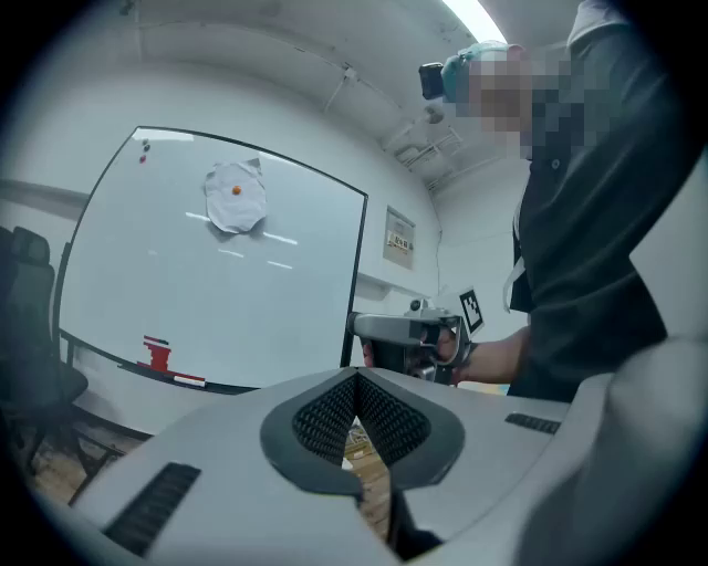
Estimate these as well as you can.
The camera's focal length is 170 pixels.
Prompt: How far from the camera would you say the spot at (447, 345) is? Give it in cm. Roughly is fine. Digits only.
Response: 20

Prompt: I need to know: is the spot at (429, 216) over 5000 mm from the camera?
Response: Nope

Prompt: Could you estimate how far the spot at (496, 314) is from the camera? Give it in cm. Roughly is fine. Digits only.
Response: 133

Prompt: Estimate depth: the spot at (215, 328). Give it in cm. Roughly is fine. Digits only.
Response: 42

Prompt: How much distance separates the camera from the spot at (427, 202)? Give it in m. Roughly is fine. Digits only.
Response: 2.06

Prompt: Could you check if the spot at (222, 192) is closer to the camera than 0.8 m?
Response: Yep

